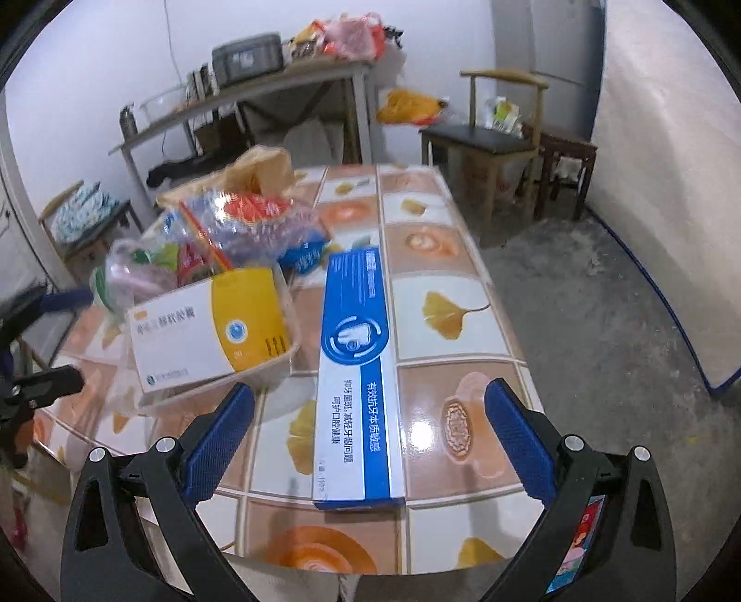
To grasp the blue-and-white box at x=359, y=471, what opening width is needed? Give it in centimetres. ~4.5 centimeters
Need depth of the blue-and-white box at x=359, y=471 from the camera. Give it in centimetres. ~12.1 centimeters
